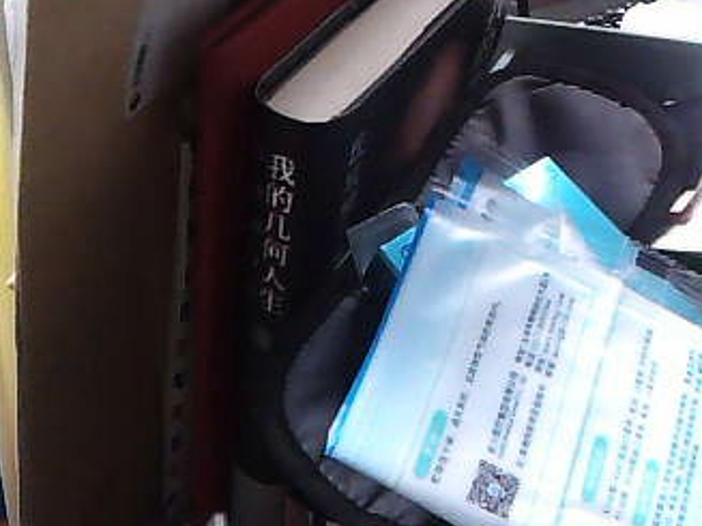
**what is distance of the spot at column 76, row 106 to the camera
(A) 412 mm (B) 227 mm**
(B) 227 mm

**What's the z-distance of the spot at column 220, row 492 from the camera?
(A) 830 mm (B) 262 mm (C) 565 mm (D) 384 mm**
(D) 384 mm

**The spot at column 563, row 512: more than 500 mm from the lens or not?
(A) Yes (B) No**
(B) No

